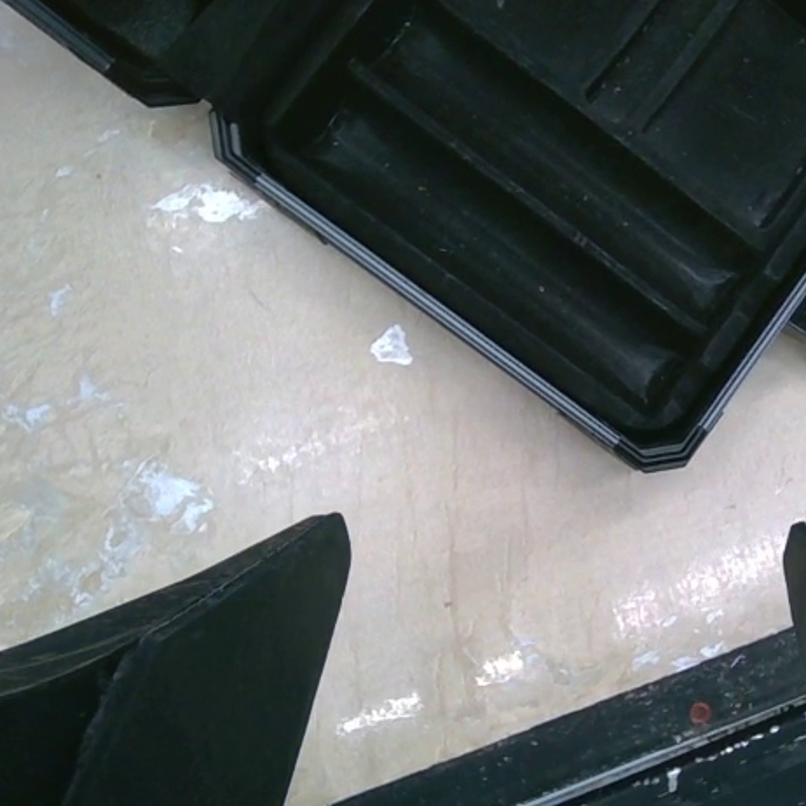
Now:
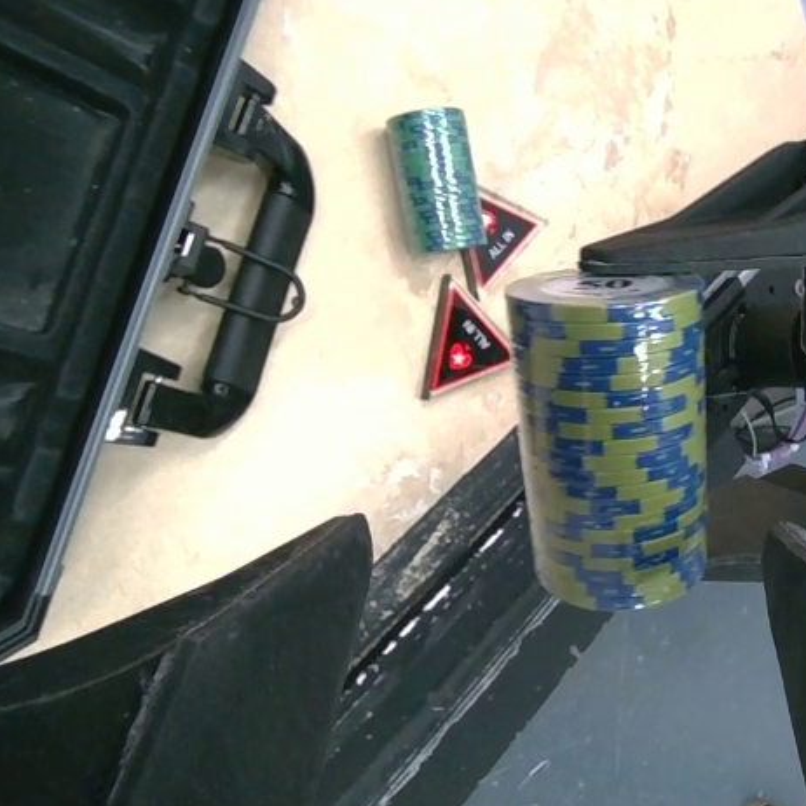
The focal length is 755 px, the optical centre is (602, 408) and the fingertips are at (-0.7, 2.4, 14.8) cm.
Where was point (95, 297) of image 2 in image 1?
out of view
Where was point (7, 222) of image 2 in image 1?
[761, 144]
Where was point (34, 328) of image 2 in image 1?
[756, 223]
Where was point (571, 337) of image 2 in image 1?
out of view
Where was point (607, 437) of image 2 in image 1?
out of view
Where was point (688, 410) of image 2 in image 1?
out of view
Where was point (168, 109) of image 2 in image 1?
out of view
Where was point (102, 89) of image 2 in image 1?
out of view
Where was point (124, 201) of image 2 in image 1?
out of view
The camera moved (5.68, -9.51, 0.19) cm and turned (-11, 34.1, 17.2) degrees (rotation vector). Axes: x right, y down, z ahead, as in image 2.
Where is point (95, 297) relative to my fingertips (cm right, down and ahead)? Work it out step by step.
In image 1: out of view, so can't triangulate
Depth by eye ≈ 27.0 cm
Right of the camera ≈ -18.4 cm
Down from the camera ≈ -4.0 cm
Offset = (right, down, depth) − fingertips = (-18.4, -4.0, 27.0) − (-0.7, 2.4, 14.8) = (-17.7, -6.4, 12.2) cm
Between the fingers? no
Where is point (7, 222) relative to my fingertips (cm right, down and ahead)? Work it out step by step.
In image 1: (761, 144)
Lens distortion: small
With the camera's turn undone = (761, 144) rotated by (11, -34.1, -17.2) degrees = (158, -37)
Parallax in y = -37 − 222 = -259 px
Pixels from centre = -37 − 408 = -445 px
Depth = (focal length × move down − pixels from centre × move ahead) ÷ parallax = (755 × (-9.51) − (-445) × 0.19) ÷ (-259) = (-7180.05 − (-84.55)) ÷ (-259) = -7095.5 ÷ (-259) = 27.4 cm
Right of the camera ≈ -21.9 cm
Down from the camera ≈ -6.8 cm
Offset = (right, down, depth) − fingertips = (-21.9, -6.8, 27.4) − (-0.7, 2.4, 14.8) = (-21.2, -9.2, 12.6) cm
Between the fingers? no
